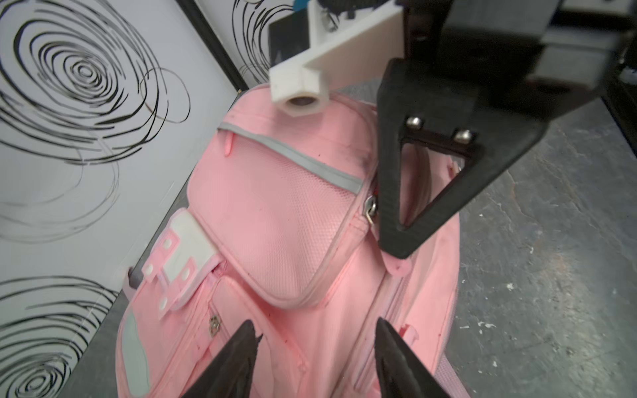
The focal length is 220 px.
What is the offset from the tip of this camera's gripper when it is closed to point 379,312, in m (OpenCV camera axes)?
(0.037, 0.007, 0.032)

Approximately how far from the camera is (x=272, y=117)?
202mm

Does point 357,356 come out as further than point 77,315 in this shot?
No

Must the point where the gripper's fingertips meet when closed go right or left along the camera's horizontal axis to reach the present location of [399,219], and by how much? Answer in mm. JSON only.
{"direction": "right", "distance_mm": 46}

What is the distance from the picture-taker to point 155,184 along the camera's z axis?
1.703 ft

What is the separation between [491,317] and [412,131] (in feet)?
0.62

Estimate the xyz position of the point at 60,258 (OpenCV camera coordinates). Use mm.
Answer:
(-449, 91, 390)

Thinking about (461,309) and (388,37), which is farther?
(461,309)

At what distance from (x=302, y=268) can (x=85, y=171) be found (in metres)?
0.52

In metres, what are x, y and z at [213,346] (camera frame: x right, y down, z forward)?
(-0.086, 0.112, 0.185)

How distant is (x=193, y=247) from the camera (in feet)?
0.80

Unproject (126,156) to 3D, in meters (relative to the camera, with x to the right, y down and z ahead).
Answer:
(-0.406, -0.093, 0.475)

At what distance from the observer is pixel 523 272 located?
204 millimetres

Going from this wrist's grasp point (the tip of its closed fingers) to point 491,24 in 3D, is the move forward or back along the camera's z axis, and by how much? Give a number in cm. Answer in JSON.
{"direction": "back", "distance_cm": 2.8}

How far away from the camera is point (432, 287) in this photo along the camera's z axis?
143 millimetres

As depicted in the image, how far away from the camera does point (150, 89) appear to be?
51.7 cm

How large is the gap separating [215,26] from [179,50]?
5.02 inches

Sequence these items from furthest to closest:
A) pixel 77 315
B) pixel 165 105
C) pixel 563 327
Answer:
1. pixel 165 105
2. pixel 77 315
3. pixel 563 327

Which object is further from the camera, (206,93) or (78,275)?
(206,93)

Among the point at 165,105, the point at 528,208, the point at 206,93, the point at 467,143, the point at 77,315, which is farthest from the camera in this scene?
the point at 206,93

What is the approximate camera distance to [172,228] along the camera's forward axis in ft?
0.89

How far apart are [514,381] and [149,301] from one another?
1.169 feet

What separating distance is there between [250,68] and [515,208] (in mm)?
745

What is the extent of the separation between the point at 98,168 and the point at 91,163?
0.01 m

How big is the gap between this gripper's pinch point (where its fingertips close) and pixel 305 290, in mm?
50

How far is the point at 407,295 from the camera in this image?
13.0cm

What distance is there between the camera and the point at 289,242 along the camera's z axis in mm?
162
